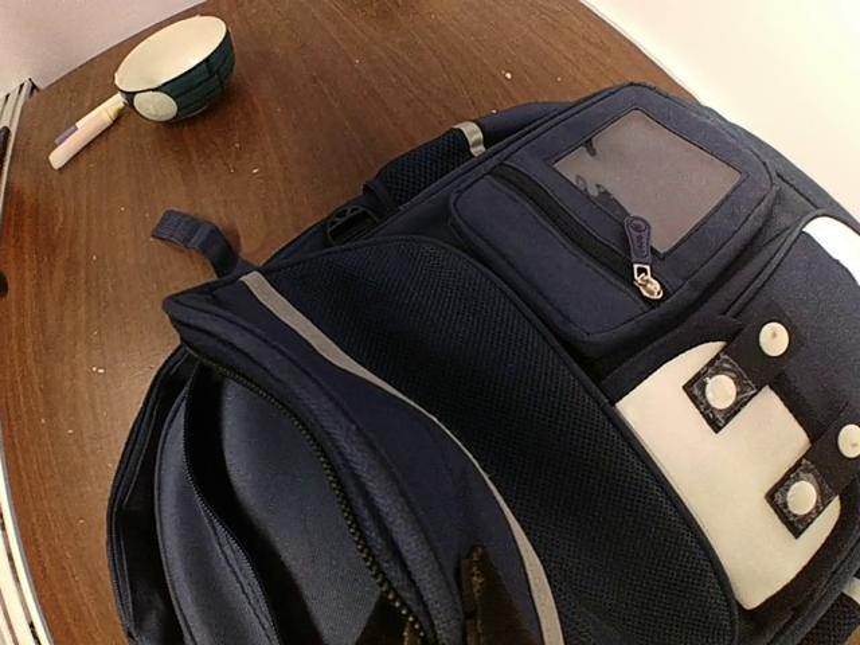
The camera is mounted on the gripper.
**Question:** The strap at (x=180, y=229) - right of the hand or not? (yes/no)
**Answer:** No.

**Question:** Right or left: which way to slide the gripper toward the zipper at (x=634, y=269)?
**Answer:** Right.

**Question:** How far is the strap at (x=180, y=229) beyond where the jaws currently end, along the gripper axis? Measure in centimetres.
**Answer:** Approx. 24.5 cm.

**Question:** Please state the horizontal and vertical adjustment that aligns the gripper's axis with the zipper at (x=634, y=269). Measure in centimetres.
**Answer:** 8.4 cm to the right, then 3.2 cm up.

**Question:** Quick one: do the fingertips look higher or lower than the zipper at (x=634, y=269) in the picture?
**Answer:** Lower.

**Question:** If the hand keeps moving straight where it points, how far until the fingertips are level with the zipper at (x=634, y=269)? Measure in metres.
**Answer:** Approx. 0.118 m.

